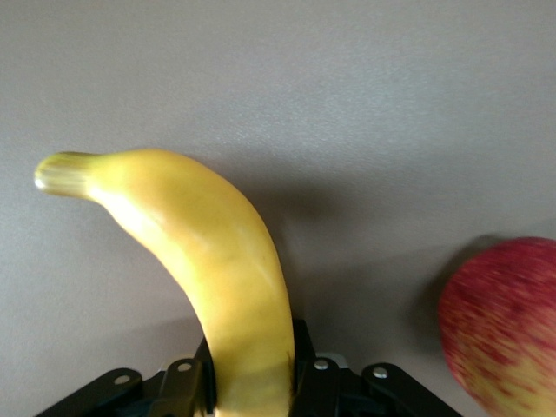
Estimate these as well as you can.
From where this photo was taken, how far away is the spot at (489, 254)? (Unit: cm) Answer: 12 centimetres
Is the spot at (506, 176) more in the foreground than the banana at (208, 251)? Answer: No
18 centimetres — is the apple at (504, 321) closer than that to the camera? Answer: Yes
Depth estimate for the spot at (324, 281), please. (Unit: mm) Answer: 153 millimetres
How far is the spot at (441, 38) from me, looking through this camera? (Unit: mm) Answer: 134 millimetres
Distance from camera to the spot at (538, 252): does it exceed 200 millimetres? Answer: No
